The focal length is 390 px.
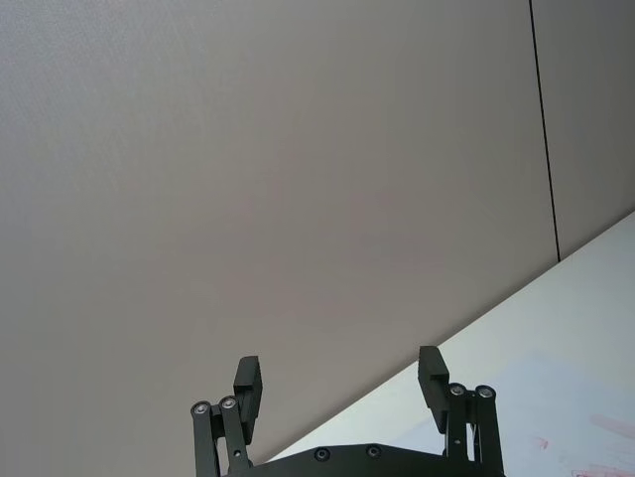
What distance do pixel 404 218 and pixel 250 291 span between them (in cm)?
17.9

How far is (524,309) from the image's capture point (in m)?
0.426

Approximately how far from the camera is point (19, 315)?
0.260 metres

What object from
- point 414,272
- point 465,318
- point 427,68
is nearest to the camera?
point 427,68

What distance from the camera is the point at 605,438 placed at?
287 mm

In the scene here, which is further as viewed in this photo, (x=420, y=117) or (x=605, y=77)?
(x=605, y=77)

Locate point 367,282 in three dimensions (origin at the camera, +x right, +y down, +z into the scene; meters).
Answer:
(0.053, 0.044, 0.407)

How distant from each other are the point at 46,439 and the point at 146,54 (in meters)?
0.287

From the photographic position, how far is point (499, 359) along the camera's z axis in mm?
371

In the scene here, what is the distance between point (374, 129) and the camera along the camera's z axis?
364mm

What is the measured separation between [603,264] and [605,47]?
0.930ft

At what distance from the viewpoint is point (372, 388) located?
0.436 meters

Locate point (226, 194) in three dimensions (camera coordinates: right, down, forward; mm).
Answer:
(-71, -36, 309)

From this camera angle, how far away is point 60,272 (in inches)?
10.46

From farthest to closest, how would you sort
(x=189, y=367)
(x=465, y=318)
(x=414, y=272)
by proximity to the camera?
(x=465, y=318) → (x=414, y=272) → (x=189, y=367)

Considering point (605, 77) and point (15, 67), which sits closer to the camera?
point (15, 67)

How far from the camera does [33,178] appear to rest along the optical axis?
0.247 metres

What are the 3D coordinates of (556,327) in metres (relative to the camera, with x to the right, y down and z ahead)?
(0.243, 0.088, 0.393)

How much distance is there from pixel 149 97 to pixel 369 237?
9.09 inches

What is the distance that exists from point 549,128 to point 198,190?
0.442 metres

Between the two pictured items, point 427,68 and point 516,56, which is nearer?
point 427,68

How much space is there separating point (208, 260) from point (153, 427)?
149mm

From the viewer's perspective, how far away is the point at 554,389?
1.088 feet
